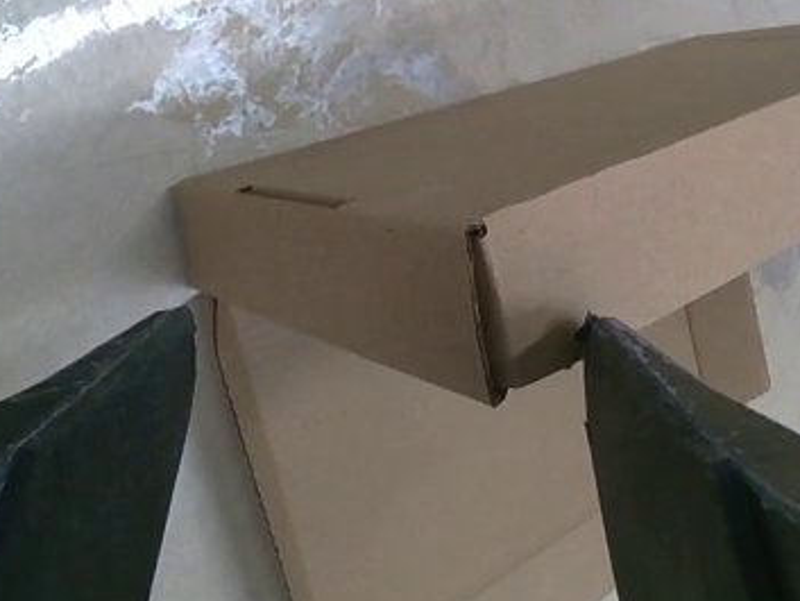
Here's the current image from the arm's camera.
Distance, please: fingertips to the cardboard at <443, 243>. 2cm
